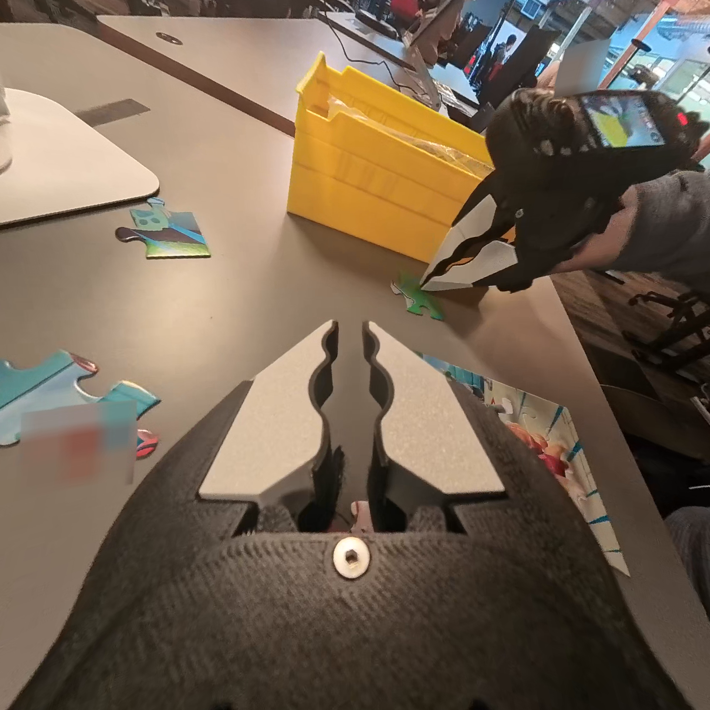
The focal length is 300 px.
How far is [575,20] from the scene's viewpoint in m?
4.284

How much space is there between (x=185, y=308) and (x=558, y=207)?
0.258 metres

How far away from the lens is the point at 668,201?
8.17 inches

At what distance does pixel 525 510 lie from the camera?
6.1 centimetres

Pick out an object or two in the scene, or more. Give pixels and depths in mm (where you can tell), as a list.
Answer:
- yellow bin (376, 192): 288 mm
- puzzle (538, 442)

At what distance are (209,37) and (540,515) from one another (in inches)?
32.19

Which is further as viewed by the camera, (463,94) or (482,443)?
(463,94)

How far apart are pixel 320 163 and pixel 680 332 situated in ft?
9.680

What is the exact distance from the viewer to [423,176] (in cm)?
27.3

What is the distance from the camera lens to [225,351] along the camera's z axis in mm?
190

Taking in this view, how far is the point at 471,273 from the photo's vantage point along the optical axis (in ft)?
0.846

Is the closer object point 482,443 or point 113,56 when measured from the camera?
point 482,443

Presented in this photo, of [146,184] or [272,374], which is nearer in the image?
[272,374]

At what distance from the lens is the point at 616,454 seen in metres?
0.273

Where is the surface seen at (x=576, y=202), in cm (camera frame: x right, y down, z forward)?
(14.2, -9.8, 19.1)

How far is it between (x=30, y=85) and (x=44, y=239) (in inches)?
8.86

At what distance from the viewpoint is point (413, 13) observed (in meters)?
2.543

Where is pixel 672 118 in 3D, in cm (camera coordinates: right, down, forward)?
(16.3, -12.1, 15.3)
